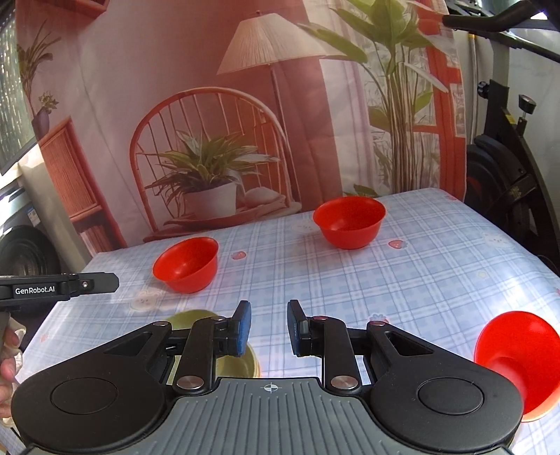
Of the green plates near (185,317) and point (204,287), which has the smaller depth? The green plates near (185,317)
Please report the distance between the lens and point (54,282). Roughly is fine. 142 millimeters
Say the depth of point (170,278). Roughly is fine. 428 millimeters
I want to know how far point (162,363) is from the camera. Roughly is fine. 71 millimeters
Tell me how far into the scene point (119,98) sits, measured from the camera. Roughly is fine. 506 millimeters
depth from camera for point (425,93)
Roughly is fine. 481 millimeters
